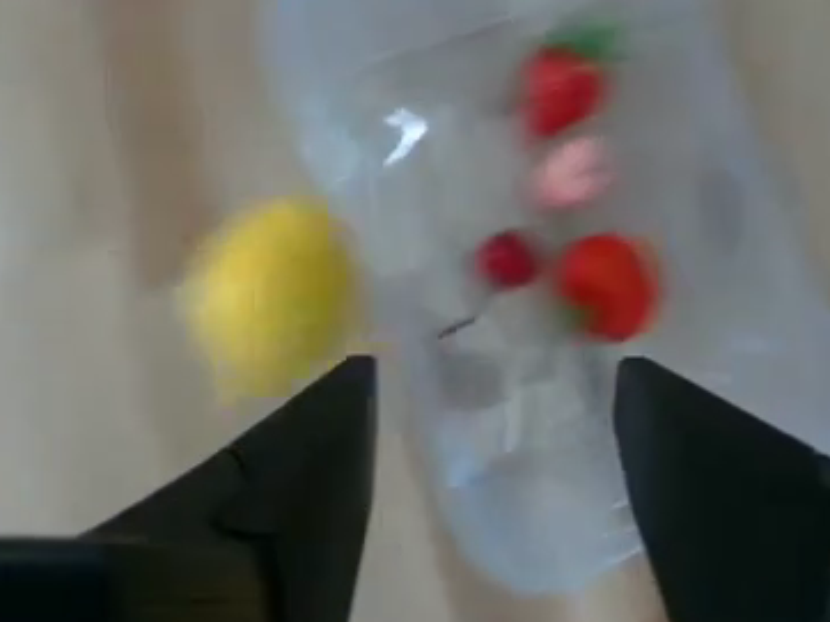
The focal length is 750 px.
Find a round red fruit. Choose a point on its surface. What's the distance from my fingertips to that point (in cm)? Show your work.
Where the fingertips would meet: pixel (512, 396), depth ≈ 11.0 cm
Round red fruit: pixel (562, 76), depth ≈ 27.4 cm
Forward = object depth - fingertip depth = 27.4 - 11.0 = 16.4 cm
Right of the fingertips ≈ 3.4 cm
Down from the fingertips ≈ -8.9 cm
Straight-line distance = √(forward² + right² + down²) = √(16.4² + 3.4² + (-8.9)²) = 19.0 cm
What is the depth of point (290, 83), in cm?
29.0
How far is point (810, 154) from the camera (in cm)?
31.4
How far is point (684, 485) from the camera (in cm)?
8.4
